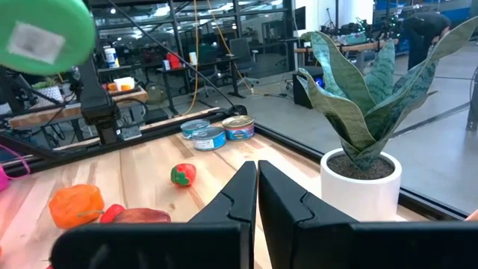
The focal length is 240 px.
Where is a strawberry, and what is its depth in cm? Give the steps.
Position in the image: (183, 173)
Edge pixels: (170, 174), (196, 174)
Size in the image = 196 − 170 = 26 px
True size ≈ 4.6 cm
Distance = focal length × true size ÷ size in the image = 240 × 4.6 ÷ 26 = 42.5 cm
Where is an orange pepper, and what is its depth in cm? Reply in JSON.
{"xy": [75, 203], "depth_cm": 36.8}
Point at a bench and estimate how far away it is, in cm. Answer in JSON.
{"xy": [150, 160], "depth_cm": 59.8}
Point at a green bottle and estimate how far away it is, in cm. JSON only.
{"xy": [47, 34], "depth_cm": 15.8}
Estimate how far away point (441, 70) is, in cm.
462.7
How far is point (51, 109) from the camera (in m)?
1.504
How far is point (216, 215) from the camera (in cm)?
6.1
